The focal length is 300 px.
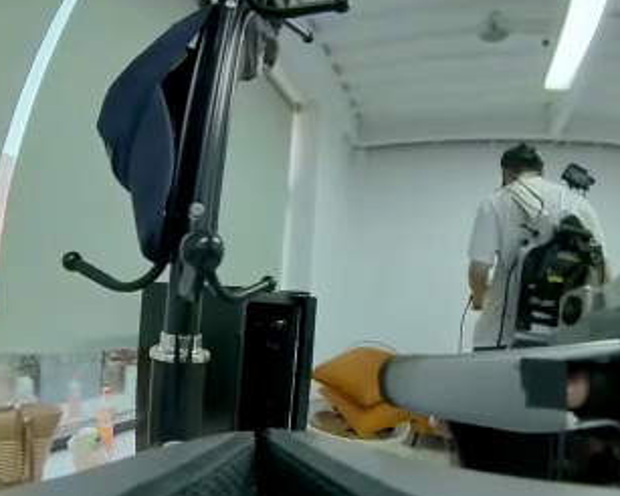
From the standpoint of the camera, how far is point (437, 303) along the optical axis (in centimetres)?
257.5

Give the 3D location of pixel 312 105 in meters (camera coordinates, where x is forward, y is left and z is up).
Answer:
(2.305, -0.034, 1.106)

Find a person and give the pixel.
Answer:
(520,236)

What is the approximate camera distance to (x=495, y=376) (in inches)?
4.28

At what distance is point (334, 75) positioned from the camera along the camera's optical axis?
236.2 cm

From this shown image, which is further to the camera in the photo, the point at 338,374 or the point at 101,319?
the point at 338,374

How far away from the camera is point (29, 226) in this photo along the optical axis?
658 millimetres

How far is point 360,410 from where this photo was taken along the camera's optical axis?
119.0 centimetres

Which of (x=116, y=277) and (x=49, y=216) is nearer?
(x=49, y=216)

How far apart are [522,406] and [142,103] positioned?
12.66 inches

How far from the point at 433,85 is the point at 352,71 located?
2.207ft

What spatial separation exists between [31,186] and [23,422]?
0.665 meters

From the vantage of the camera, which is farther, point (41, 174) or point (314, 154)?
point (314, 154)

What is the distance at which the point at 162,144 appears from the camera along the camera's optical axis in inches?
8.56

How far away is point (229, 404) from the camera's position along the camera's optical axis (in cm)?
62.3

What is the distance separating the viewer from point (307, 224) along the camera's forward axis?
214.0 centimetres

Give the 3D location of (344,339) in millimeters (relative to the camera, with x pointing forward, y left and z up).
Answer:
(2773, -335, -853)

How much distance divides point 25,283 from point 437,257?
2.788m
